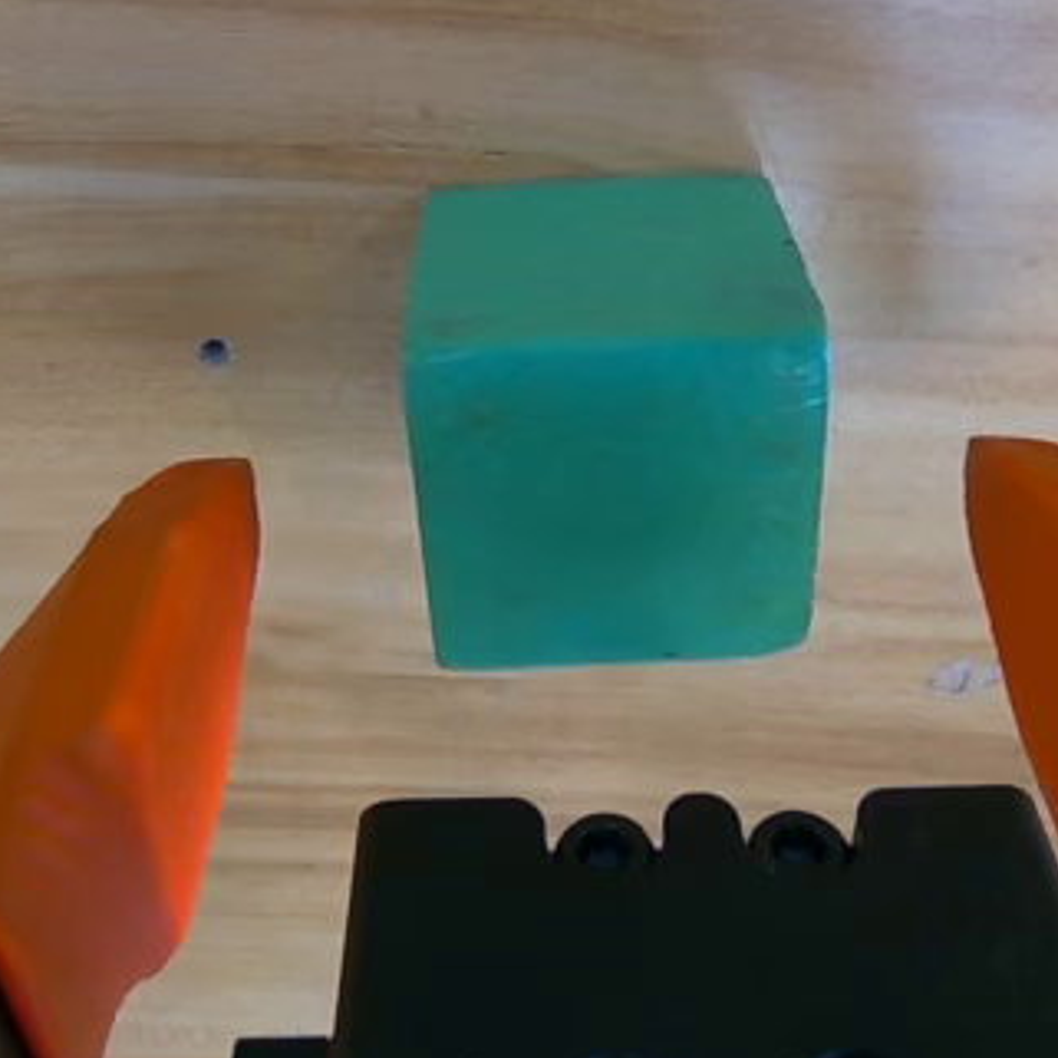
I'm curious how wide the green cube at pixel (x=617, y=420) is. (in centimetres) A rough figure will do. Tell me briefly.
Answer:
Edge to edge, the green cube at pixel (x=617, y=420) spans 4 centimetres.
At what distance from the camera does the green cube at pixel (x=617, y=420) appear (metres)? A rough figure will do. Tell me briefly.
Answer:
Measured from the camera, the green cube at pixel (x=617, y=420) is 0.12 metres away.
